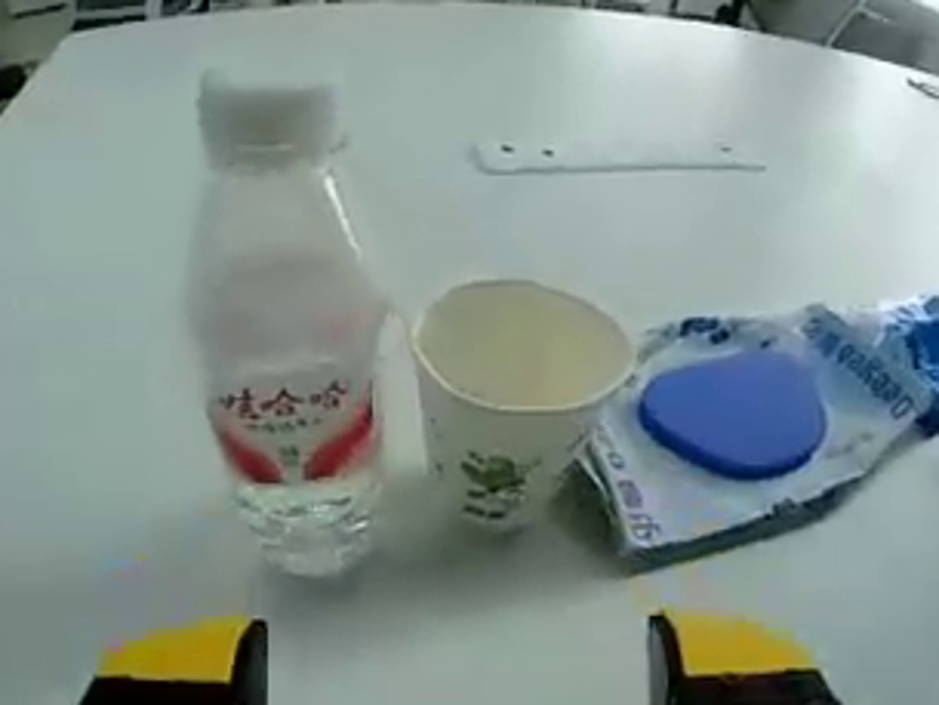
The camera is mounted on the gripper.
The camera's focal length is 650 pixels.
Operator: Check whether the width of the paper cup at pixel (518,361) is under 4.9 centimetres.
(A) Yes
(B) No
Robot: (B)
